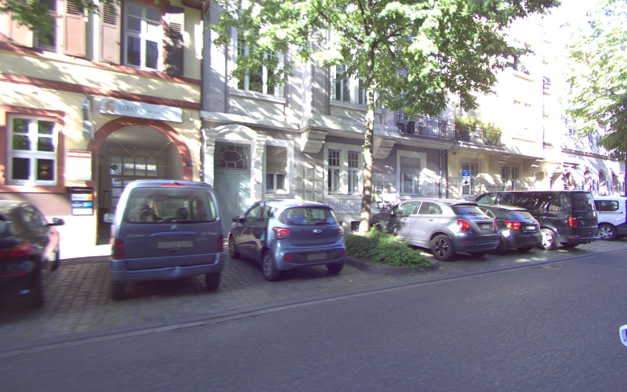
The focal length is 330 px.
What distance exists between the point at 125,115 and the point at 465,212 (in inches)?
408

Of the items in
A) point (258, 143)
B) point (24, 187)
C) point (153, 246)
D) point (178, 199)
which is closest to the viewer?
point (153, 246)

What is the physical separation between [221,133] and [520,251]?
10.2 meters

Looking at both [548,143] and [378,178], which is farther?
[548,143]

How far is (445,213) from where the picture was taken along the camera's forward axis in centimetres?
871

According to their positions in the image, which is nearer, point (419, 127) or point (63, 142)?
point (63, 142)

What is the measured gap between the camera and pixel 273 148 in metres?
13.2

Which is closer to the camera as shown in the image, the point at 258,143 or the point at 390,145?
the point at 258,143

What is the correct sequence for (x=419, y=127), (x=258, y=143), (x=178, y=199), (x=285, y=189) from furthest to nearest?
(x=419, y=127) > (x=285, y=189) > (x=258, y=143) > (x=178, y=199)

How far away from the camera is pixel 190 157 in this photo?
11.4 meters

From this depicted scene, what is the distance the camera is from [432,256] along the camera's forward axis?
7979mm

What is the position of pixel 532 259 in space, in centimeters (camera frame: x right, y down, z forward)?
(583, 162, 877)

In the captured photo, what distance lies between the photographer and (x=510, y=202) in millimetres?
10391

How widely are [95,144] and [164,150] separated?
26.8 feet

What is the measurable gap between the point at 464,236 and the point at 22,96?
1239 centimetres

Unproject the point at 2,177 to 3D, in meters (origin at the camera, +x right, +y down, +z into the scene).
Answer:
(-8.40, -0.48, 8.97)

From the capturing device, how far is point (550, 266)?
7696mm

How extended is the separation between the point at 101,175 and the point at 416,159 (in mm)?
16040

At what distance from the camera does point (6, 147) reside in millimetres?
9150

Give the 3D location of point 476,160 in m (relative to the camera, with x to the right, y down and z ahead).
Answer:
(9.59, -2.04, 19.47)

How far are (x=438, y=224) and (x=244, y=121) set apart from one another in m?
7.67

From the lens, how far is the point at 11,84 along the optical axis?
9.06m

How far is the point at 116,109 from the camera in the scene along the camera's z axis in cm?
1013
